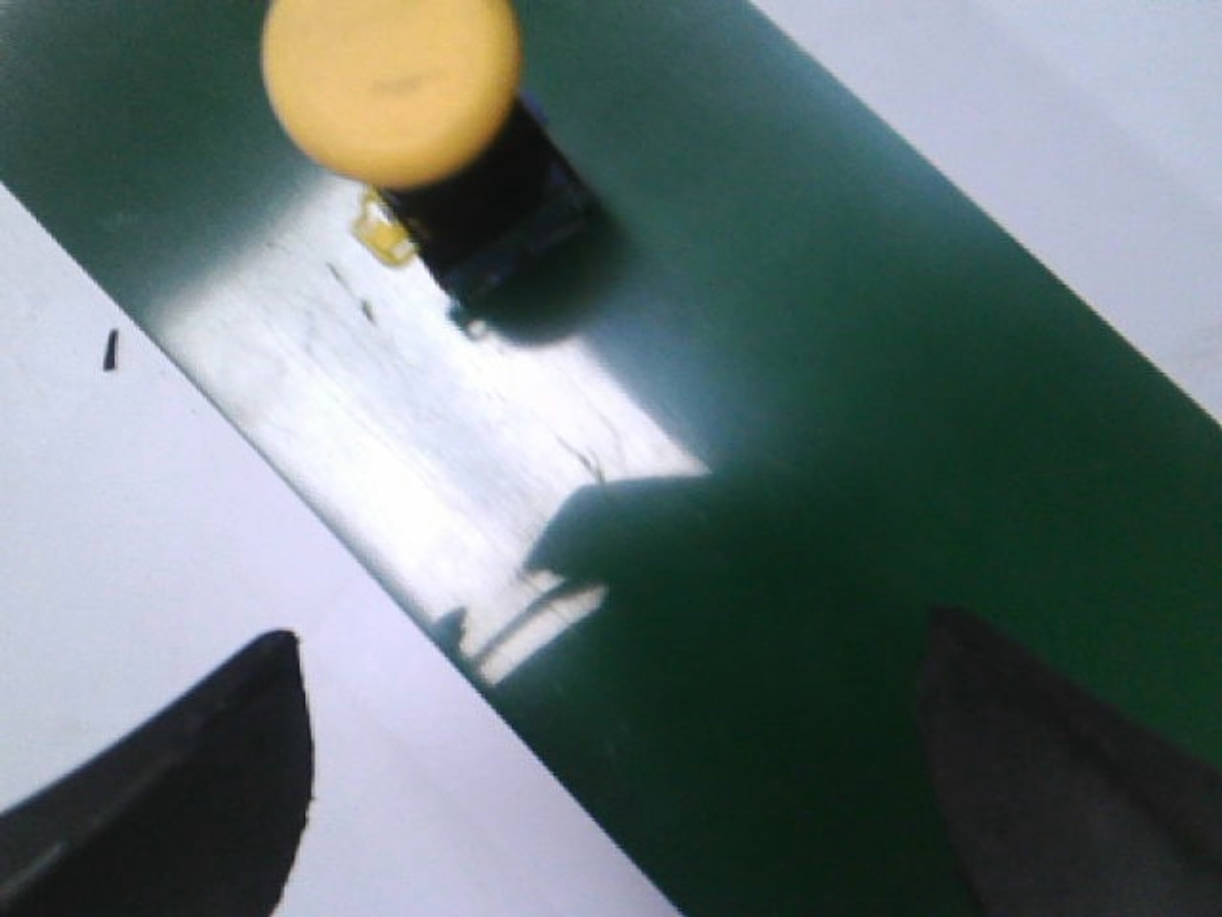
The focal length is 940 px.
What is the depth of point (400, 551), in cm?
20.5
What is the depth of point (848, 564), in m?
0.20
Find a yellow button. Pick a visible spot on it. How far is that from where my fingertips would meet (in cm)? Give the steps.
Where the fingertips would meet: at (629, 694), depth ≈ 11.7 cm
Yellow button: at (392, 90), depth ≈ 10.5 cm
Ahead = object depth − fingertip depth = 10.5 − 11.7 = -1.2 cm
Right of the fingertips ≈ -2.7 cm
Down from the fingertips ≈ -7.0 cm
Straight-line distance = √(ahead² + right² + down²) = √((-1.2)² + (-2.7)² + (-7.0)²) = 7.6 cm
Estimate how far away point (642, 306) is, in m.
0.20
